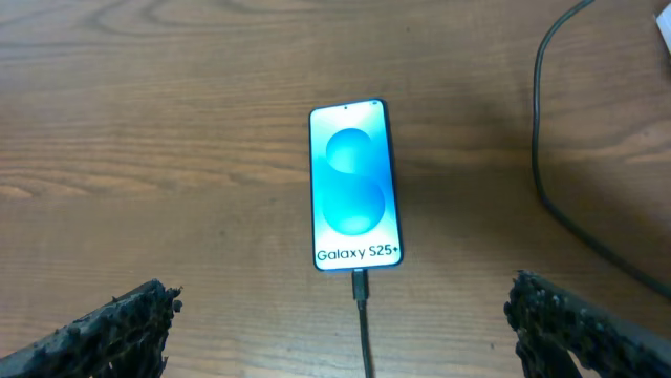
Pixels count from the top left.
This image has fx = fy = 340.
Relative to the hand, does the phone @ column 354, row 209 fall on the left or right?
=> Right, as far as I can tell.
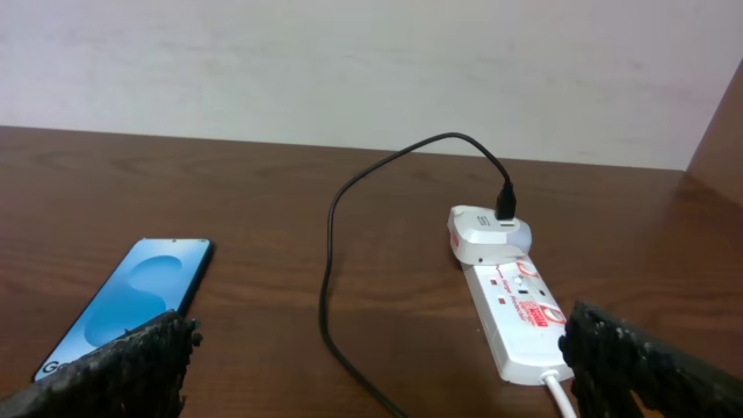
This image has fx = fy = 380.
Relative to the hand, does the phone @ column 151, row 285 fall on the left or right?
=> Left, as far as I can tell.
